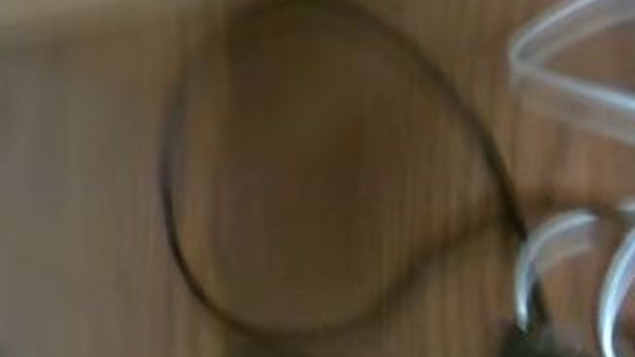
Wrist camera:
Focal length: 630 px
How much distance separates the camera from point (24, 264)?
It's 0.460 meters away.

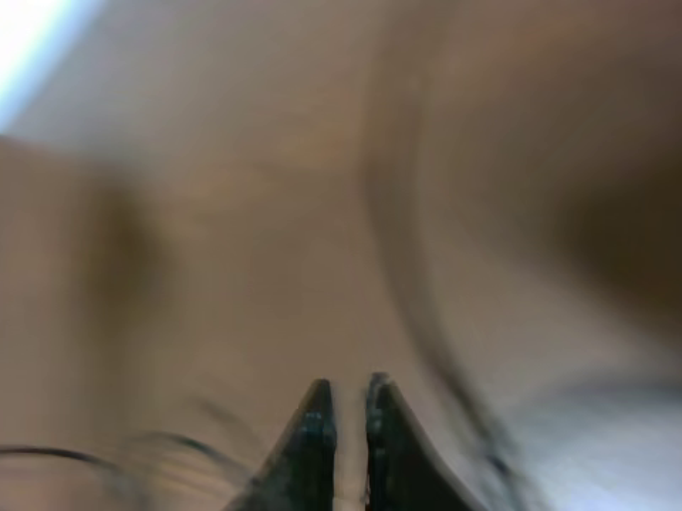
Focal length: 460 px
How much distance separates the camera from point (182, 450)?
It's 0.318 meters away.

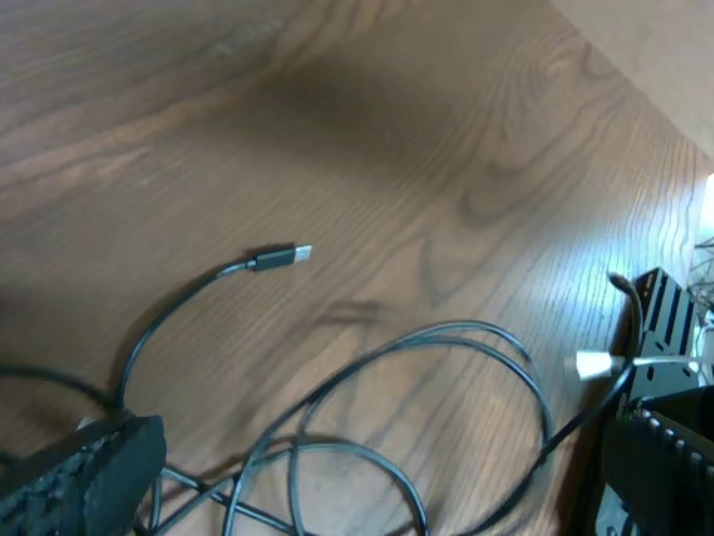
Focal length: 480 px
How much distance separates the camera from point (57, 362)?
It's 0.252 meters away.

